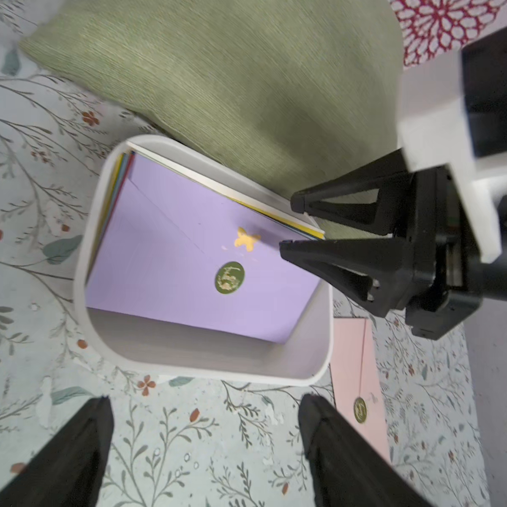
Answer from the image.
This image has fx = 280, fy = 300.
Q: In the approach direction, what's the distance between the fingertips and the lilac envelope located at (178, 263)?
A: About 11.7 centimetres.
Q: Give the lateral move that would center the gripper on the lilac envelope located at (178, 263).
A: It comes to 2.5 centimetres to the left.
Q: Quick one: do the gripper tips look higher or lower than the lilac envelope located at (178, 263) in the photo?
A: In the photo, the gripper tips appear lower than the lilac envelope located at (178, 263).
